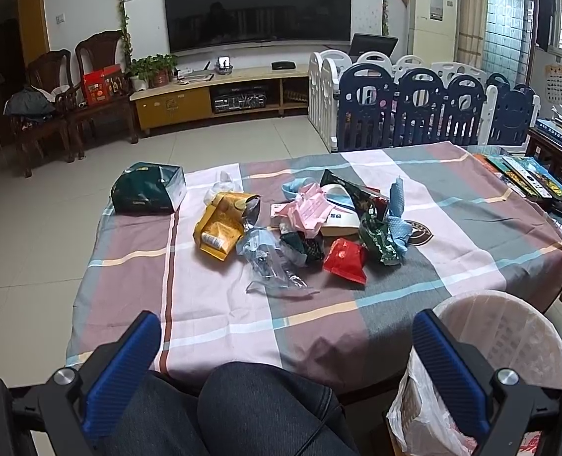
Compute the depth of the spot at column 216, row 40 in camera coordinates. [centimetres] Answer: 228.1
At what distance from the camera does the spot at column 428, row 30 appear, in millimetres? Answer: 2121
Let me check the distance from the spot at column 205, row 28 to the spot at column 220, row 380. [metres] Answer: 2.757
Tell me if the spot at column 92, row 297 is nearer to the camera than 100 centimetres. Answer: Yes.
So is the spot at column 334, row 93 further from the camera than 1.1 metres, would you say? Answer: Yes.
